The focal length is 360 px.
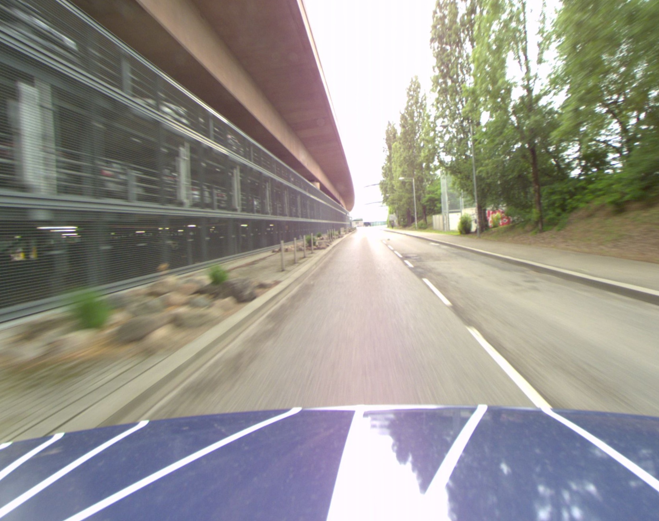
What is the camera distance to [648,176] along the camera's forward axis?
47.7 ft

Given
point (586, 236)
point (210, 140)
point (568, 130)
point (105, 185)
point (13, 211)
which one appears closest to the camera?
point (13, 211)

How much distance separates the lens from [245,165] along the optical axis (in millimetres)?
17162

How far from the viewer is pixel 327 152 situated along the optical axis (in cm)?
4378

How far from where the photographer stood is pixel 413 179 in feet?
188

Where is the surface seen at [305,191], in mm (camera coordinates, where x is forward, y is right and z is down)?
(33341, -2099, -6459)

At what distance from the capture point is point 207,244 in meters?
13.2

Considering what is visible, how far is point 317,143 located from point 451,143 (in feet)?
53.0

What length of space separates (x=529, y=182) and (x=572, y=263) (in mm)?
15016

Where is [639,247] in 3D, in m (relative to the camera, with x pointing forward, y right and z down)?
(11.75, 10.94, -0.44)

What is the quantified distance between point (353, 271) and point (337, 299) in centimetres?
425

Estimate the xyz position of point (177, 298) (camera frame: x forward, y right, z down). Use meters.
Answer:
(7.57, -2.97, 0.73)

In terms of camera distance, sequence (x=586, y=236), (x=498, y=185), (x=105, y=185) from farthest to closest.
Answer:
1. (x=498, y=185)
2. (x=586, y=236)
3. (x=105, y=185)

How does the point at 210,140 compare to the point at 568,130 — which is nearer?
the point at 568,130

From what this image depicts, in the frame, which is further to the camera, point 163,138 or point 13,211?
point 163,138

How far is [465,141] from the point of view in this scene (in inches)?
1030

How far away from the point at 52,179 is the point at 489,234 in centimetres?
2754

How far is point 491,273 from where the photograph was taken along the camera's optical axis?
10.6m

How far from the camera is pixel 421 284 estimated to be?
9.60 metres

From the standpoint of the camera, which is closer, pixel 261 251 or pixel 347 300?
pixel 347 300

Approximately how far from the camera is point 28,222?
6.45 m

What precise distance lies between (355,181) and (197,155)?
212ft

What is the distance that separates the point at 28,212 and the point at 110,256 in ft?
6.66
